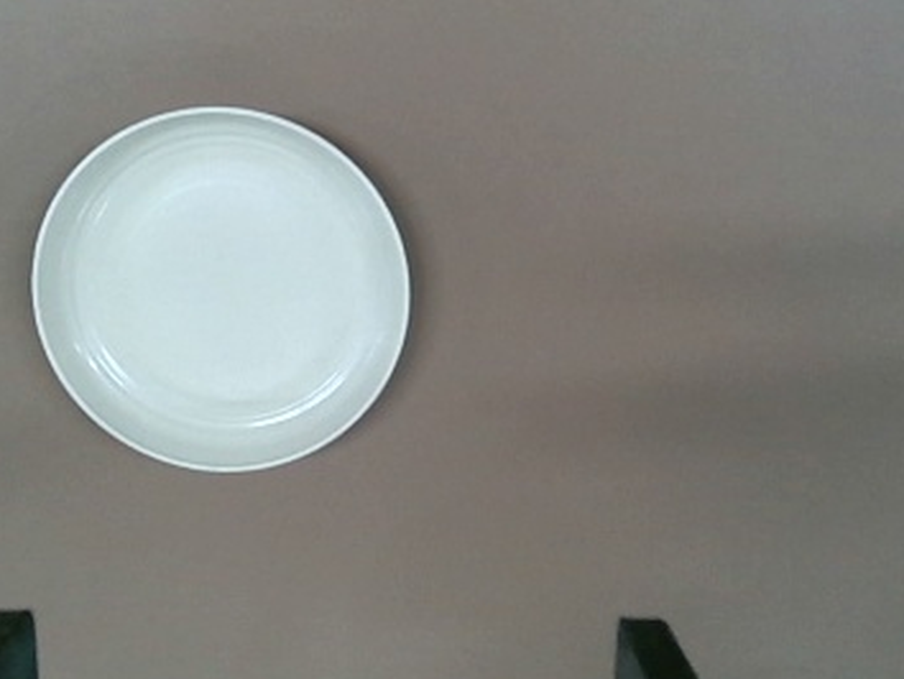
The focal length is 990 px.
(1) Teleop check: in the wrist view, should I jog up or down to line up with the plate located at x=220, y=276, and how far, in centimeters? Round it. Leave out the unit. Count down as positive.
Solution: -2
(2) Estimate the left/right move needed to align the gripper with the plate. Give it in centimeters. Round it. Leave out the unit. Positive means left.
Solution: 8
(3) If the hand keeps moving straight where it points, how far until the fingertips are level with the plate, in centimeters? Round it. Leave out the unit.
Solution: 38
